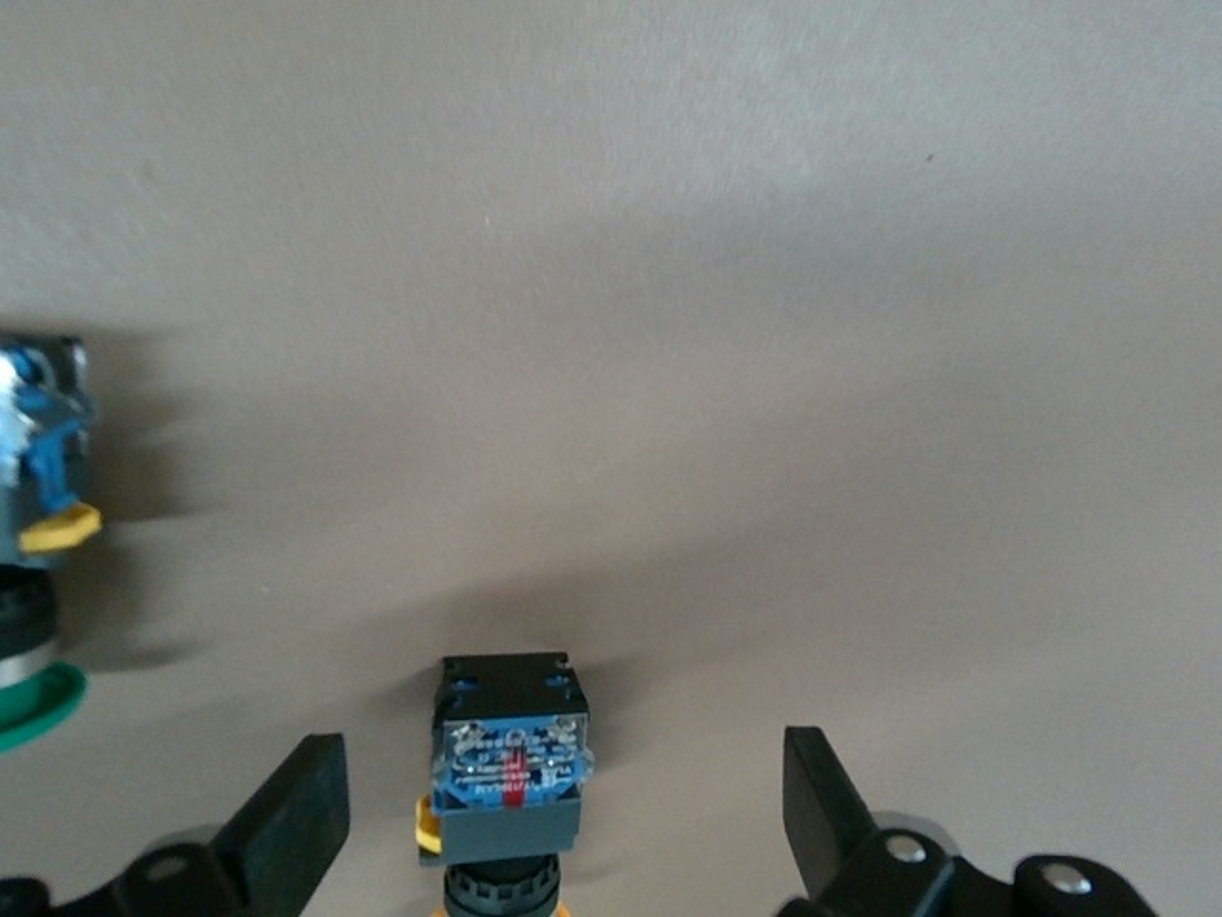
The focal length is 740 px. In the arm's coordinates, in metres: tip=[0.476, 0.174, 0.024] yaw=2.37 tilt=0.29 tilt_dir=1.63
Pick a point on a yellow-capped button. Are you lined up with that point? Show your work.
Yellow-capped button: at (508, 755)
Going straight down, the gripper lands at: (563, 720)
Gap right in the image ≈ -0.014 m
Gap up in the image ≈ -0.006 m
Image right, in the arm's axes = (cos(yaw), sin(yaw)) = (cos(2.37), sin(2.37)) = (-0.717, 0.697)
Image up, in the arm's axes = (-sin(yaw), cos(yaw)) = (-0.697, -0.717)
Move = gap right × image right + gap up × image up = -0.014 × (-0.717, 0.697) + (-0.006) × (-0.697, -0.717) = (0.014, -0.005) m
Goal = tip + move = (0.476, 0.174) + (0.014, -0.005) = (0.490, 0.169) m
Length of the move = √(0.014² + (-0.005)²) = 0.015 m
Lined up (within 0.02 m)? 0.015 < 0.02, so yes
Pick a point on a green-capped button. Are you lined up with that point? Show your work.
Green-capped button: at (35, 574)
Going straight down, the gripper lands at: (563, 720)
Gap right in the image ≈ -0.102 m
Gap up in the image ≈ 0.049 m
Image right, in the arm's axes = (cos(yaw), sin(yaw)) = (cos(2.37), sin(2.37)) = (-0.717, 0.697)
Image up, in the arm's axes = (-sin(yaw), cos(yaw)) = (-0.697, -0.717)
Move = gap right × image right + gap up × image up = -0.102 × (-0.717, 0.697) + 0.049 × (-0.697, -0.717) = (0.039, -0.106) m
Goal = tip + move = (0.476, 0.174) + (0.039, -0.106) = (0.515, 0.068) m
Length of the move = √(0.039² + (-0.106)²) = 0.113 m
Lined up (within 0.02 m)? 0.113 ≥ 0.02, so no
